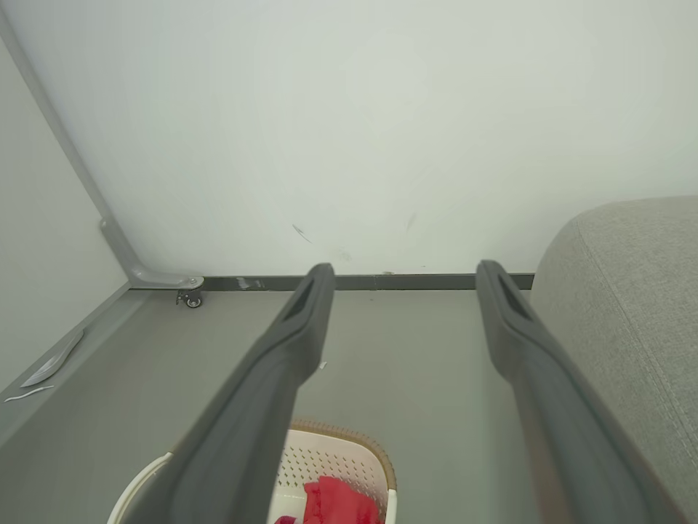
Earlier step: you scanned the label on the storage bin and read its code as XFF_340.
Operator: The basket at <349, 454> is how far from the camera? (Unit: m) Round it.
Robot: approximately 0.44 meters
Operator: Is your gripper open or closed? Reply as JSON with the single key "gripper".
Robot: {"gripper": "open"}
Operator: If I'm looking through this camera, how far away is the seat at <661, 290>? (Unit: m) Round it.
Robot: approximately 0.27 meters
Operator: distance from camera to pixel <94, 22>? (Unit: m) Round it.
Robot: approximately 0.67 meters
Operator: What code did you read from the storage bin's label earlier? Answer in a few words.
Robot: XFF_340
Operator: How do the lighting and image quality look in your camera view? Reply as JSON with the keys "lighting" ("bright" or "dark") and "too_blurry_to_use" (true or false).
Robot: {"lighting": "bright", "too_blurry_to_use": false}
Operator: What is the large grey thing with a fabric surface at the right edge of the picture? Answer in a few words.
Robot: Part of an upholstered seat, likely a sofa
